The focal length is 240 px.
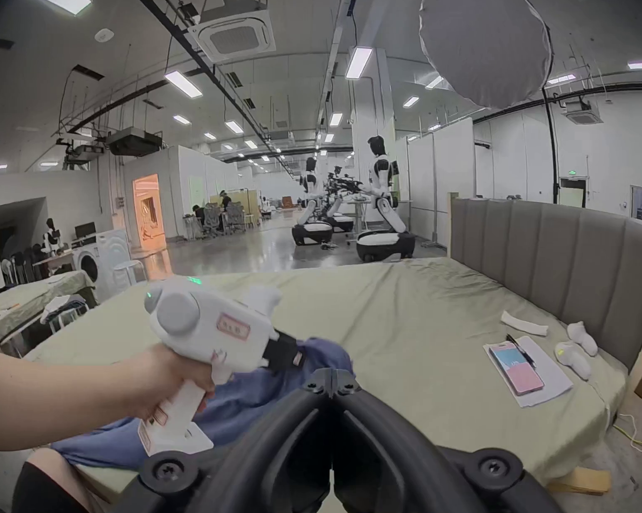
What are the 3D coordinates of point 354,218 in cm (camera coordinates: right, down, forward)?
(79.3, -90.7, 553.9)

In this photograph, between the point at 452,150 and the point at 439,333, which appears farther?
the point at 452,150

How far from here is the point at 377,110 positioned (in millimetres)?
5632

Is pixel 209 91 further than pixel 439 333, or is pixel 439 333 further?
pixel 209 91

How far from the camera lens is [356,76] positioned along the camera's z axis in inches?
157.85

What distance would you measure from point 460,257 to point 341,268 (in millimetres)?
647

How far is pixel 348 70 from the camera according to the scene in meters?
3.808

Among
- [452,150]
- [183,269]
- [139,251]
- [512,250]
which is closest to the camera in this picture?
[512,250]

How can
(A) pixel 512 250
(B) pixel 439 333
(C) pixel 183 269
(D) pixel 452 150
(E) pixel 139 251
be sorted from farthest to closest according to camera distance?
(E) pixel 139 251 > (C) pixel 183 269 > (D) pixel 452 150 > (A) pixel 512 250 > (B) pixel 439 333

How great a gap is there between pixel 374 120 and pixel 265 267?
508.8 cm

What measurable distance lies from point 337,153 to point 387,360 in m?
8.958

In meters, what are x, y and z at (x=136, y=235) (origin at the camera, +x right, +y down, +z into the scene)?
(-6.433, -0.829, 6.651)

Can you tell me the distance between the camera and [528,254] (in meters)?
0.625

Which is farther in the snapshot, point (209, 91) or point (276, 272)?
point (209, 91)

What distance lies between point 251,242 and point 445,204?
4.158m

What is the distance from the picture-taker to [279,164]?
8.143 metres

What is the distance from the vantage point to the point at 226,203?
6971 mm

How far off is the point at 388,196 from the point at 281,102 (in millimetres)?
7779

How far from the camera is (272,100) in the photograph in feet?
25.659

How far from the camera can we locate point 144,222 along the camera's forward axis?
6935mm

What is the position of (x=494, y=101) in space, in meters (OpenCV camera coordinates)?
(0.936, -0.882, 0.888)

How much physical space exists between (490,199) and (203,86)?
8615mm

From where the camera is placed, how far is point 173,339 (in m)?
0.173
